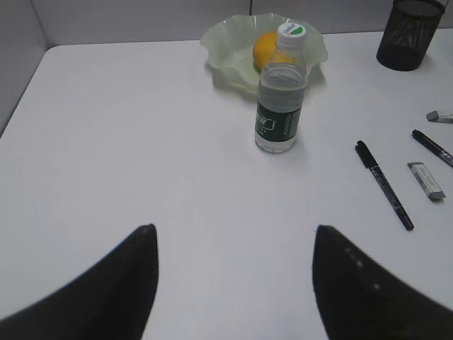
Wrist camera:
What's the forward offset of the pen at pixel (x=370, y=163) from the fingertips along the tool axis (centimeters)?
33.2 cm
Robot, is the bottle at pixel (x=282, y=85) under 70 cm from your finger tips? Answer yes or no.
yes
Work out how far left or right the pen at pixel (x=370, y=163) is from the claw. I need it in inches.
right 7.3 in
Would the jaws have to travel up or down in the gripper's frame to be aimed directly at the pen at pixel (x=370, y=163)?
down
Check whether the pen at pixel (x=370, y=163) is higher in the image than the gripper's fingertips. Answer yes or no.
yes
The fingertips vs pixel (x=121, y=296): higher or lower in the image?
higher
